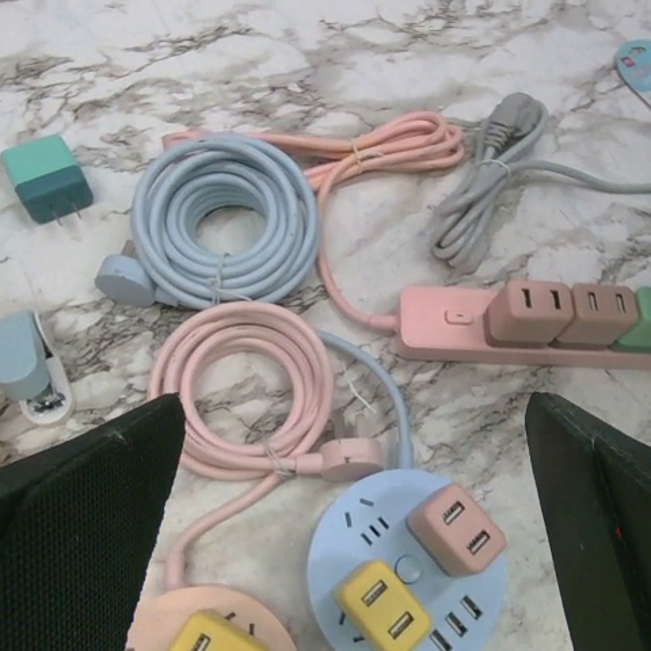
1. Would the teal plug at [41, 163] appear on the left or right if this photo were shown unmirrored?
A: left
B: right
A
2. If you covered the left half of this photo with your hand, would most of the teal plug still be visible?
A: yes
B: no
B
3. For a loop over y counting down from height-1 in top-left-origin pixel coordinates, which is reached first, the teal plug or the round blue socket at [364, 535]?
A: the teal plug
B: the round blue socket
B
